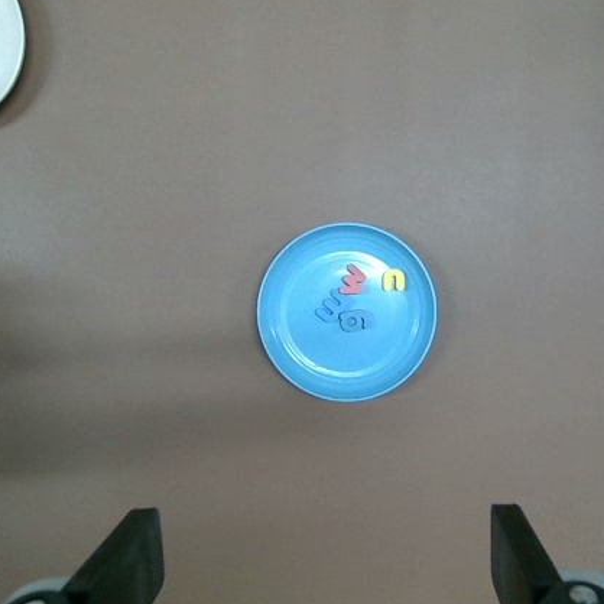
The true width of the blue plate is twenty centimetres.
The blue plate is at a depth of sixty-three centimetres.
